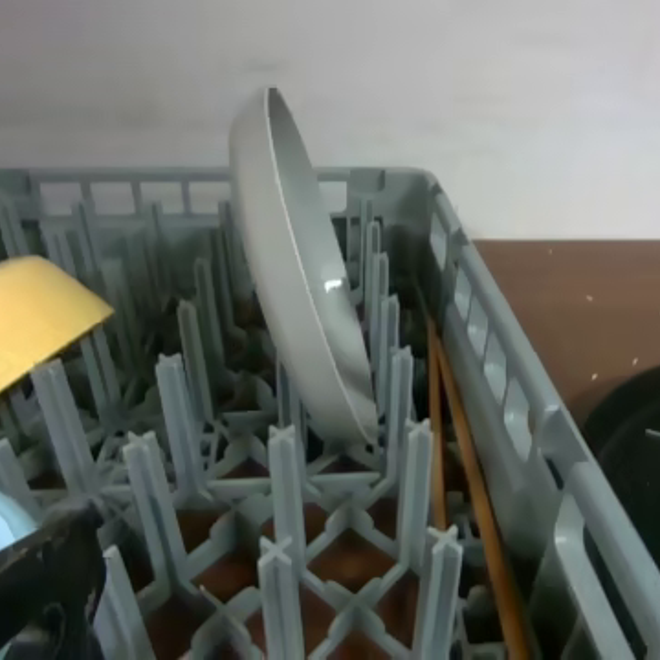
Where do I need to move, side to side and up and down, to be pointing at the pale round plate at pixel [270, 191]? Use millimeters. A rough figure will do. Answer in JSON. Positive means right and up. -> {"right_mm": -50, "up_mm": 19}
How far must the end effector move forward until its tips are level with the pale round plate at pixel [270, 191]? Use millimeters. A rough figure will do. Answer in JSON. -> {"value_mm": 161}
